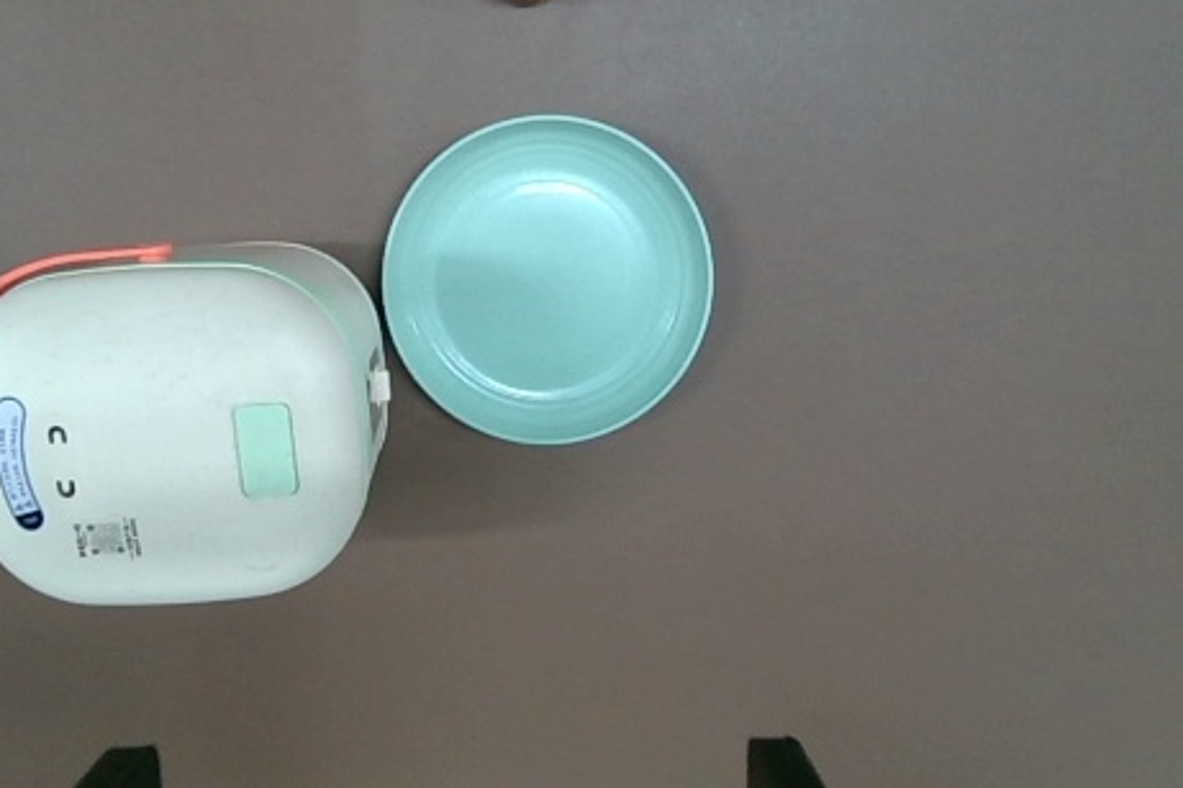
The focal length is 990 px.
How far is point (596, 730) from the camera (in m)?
0.698
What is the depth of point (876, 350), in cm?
63.5
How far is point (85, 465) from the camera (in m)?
0.450
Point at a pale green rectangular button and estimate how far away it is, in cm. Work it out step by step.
Pixel: (268, 458)
Opposite edges: (260, 403), (271, 497)
Span in pixels = sqrt((271 - 260)^2 + (497 - 403)^2) = 95 px
Physical span ≈ 4.4 cm
Depth = focal length * physical span / span in pixels = 990 * 4.4 / 95 = 45.9 cm
